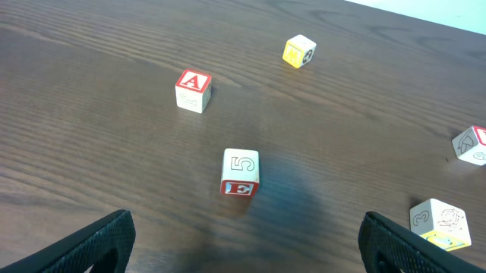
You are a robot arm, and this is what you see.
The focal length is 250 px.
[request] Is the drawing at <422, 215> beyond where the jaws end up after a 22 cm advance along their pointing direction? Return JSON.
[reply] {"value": false}
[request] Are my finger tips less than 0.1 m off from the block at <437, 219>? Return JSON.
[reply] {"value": false}
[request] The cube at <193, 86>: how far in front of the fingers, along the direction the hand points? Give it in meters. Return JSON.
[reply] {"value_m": 0.177}
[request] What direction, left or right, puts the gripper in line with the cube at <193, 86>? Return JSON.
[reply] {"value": "left"}
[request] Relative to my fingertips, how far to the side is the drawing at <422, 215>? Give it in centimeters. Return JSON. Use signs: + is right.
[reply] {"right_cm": 15.9}
